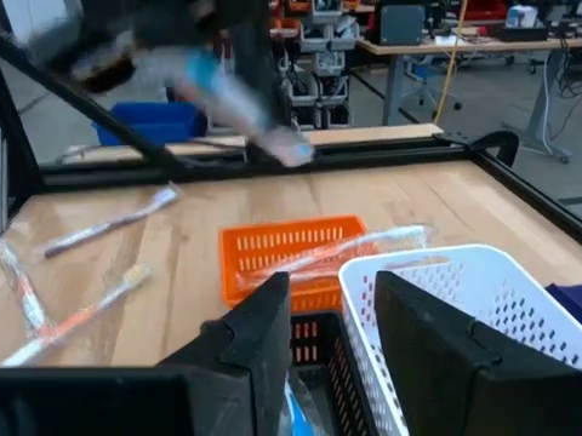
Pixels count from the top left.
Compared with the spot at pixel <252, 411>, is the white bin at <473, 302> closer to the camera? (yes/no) no
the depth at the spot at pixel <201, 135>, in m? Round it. approx. 2.26 m
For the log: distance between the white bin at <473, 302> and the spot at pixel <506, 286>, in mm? approx. 38 mm
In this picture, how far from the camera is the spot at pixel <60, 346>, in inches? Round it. approx. 14 in
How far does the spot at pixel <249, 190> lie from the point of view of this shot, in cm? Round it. approx. 60 cm
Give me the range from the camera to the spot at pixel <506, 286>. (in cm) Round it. approx. 32 cm
